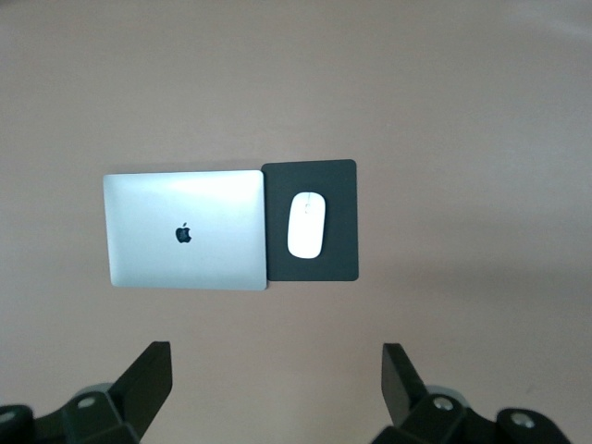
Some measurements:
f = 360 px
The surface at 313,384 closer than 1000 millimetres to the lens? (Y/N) Y.
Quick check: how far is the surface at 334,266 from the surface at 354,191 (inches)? 5.3
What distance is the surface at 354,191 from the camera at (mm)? 605
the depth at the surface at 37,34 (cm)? 65.0
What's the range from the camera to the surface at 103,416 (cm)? 9.7
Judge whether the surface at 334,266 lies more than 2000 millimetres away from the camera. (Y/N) N.
